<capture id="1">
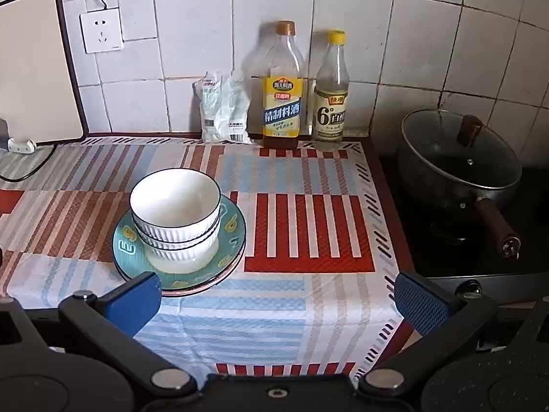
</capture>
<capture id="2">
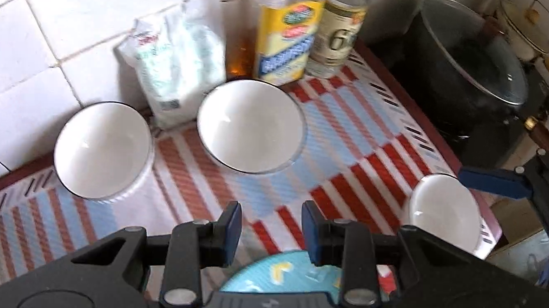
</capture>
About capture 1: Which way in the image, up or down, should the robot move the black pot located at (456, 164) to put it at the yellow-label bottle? up
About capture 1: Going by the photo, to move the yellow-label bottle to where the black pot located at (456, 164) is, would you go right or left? right
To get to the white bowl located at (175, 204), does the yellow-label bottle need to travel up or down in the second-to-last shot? down
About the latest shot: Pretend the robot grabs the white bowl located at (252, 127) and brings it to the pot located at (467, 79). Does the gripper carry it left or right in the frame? right
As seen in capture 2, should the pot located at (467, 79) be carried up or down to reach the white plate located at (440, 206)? down
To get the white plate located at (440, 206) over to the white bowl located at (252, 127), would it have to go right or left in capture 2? left
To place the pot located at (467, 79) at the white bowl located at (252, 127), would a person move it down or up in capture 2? down
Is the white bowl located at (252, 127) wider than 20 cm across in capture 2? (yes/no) no
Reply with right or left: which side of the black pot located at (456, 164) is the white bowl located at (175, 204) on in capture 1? left
